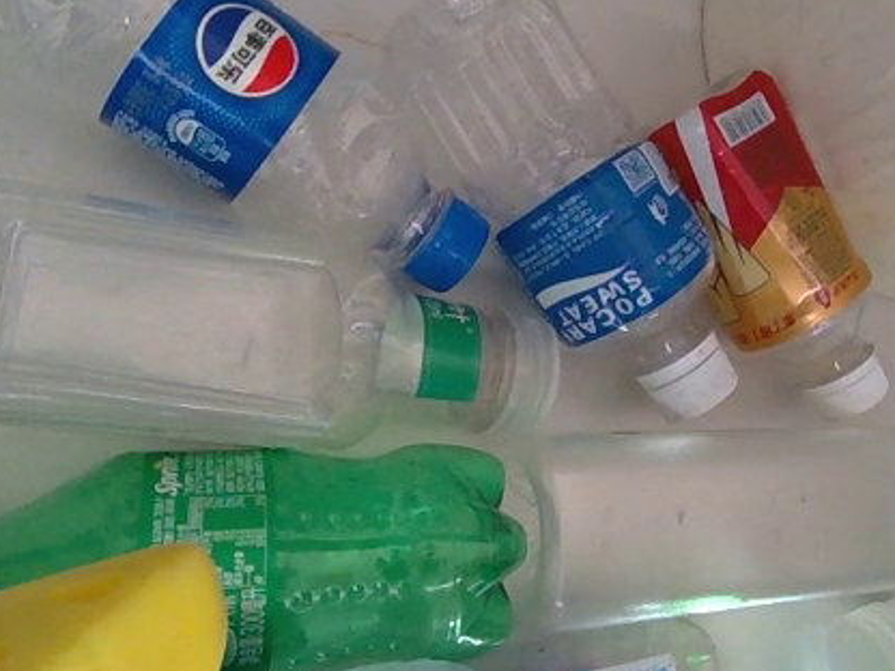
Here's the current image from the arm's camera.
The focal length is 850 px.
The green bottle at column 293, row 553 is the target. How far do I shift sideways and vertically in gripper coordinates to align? Left by 7.1 centimeters; down by 8.0 centimeters
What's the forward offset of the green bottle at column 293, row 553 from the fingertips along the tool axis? Around 8.7 centimeters
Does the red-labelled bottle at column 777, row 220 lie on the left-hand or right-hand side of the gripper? Right
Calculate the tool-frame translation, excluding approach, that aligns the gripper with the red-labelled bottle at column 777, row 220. Right by 6.8 centimeters; down by 3.9 centimeters
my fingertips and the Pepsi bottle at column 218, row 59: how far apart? Around 18.6 centimeters
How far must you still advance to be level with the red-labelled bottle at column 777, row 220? Around 20.4 centimeters
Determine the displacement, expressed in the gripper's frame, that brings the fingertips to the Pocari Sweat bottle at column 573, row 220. Left by 0.3 centimeters; down by 2.6 centimeters; forward by 17.2 centimeters
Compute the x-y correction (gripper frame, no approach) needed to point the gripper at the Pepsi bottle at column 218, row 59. Left by 9.7 centimeters; up by 2.6 centimeters
